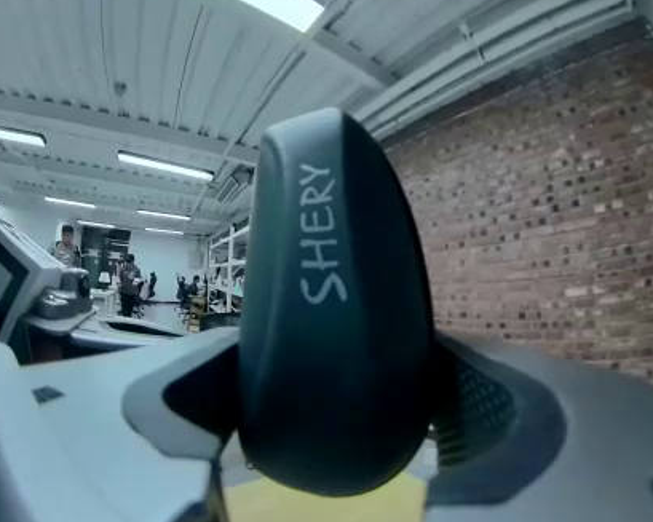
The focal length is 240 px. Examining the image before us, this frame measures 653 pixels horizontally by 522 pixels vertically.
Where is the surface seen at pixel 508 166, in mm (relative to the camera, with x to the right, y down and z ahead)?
(1107, -529, 1157)

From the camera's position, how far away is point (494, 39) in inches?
31.81

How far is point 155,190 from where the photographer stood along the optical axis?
11.527 ft

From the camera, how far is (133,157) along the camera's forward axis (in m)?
2.126

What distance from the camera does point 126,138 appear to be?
1985 mm

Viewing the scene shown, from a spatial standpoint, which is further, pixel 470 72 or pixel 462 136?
pixel 462 136

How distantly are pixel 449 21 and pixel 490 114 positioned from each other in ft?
2.310

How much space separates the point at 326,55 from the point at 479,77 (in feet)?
3.382

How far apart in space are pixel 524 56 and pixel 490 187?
891mm

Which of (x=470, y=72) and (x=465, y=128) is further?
(x=465, y=128)

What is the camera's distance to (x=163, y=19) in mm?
930

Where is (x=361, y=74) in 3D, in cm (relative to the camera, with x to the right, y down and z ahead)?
(23.9, -130.3, 136.2)

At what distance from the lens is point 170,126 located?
215.1 centimetres

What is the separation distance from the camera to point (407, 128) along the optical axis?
5.731 feet

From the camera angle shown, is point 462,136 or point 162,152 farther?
point 162,152

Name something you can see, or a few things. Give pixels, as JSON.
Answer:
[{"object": "case", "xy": [334, 310]}]

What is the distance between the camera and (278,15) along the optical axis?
77.9 cm

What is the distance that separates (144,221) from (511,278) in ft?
18.273
